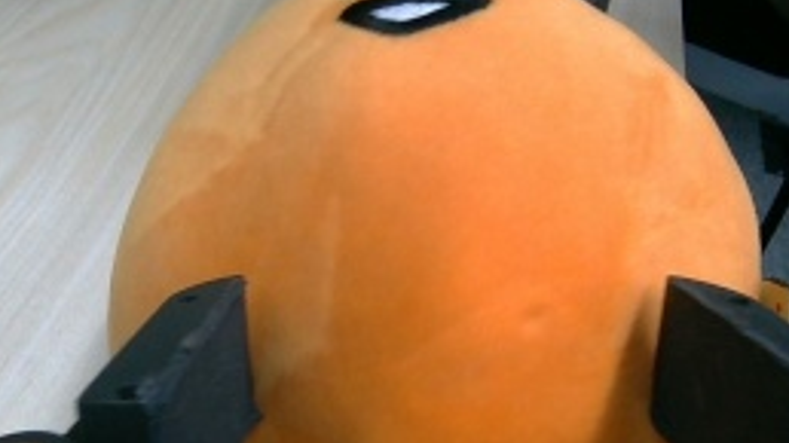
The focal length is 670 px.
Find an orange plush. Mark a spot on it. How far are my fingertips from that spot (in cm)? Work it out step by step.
Where the fingertips would meet: at (451, 322), depth ≈ 11.4 cm
Orange plush: at (435, 264), depth ≈ 8.9 cm
Forward = object depth - fingertip depth = 8.9 - 11.4 = -2.5 cm
Right of the fingertips ≈ -0.4 cm
Down from the fingertips ≈ -0.9 cm
Distance = √(forward² + right² + down²) = √((-2.5)² + (-0.4)² + (-0.9)²) = 2.7 cm
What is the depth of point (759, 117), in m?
1.428
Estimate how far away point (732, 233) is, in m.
0.108
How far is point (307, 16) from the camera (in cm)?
11.5
